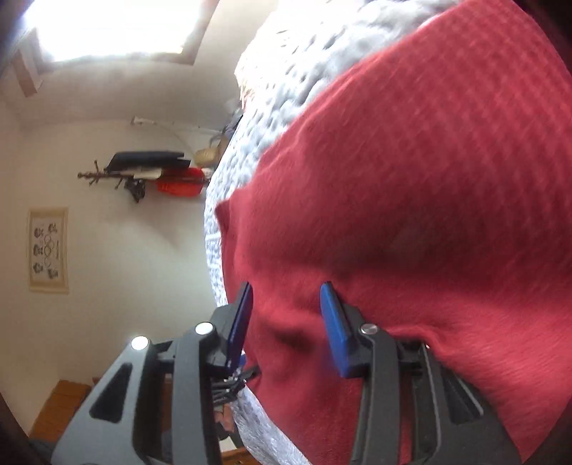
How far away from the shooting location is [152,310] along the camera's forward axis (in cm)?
179.8

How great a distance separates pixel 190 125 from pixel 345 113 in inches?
98.05

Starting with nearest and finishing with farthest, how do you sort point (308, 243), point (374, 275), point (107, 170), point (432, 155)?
point (432, 155) → point (374, 275) → point (308, 243) → point (107, 170)

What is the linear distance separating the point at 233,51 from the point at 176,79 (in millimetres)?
566

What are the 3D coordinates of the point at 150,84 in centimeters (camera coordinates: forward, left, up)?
(132.3, 122.3, 134.5)

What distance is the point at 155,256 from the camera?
73.15 inches

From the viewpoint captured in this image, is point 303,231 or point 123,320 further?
point 123,320

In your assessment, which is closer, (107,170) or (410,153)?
(410,153)

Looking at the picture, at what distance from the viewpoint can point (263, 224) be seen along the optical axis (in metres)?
0.179

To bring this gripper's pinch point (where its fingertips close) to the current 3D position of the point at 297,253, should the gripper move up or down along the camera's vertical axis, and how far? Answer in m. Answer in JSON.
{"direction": "up", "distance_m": 0.024}

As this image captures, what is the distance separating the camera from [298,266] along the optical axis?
0.155 m

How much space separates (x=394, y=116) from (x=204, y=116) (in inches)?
94.09

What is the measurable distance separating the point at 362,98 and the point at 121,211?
2260 mm

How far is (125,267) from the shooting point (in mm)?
1666

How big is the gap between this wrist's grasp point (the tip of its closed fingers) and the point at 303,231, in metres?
0.041

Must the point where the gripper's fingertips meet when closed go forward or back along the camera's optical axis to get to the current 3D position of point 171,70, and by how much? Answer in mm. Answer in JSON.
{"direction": "forward", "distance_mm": 1133}

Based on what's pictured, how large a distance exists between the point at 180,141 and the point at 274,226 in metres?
2.341

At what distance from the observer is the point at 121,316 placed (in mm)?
1586

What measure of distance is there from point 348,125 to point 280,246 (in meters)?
0.101

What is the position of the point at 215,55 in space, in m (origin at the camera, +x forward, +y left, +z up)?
(1.243, 0.575, 1.438)

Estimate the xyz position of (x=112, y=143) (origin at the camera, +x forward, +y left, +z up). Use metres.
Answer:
(1.546, 1.767, 0.923)

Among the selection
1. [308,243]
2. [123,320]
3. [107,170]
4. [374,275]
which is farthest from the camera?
[123,320]

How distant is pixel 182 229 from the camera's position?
2.022 meters

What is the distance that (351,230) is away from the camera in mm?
109

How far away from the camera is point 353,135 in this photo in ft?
0.295

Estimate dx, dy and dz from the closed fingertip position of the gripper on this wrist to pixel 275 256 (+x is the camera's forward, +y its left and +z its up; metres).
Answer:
(0.045, 0.011, 0.020)

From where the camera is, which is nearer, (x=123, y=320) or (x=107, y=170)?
(x=107, y=170)
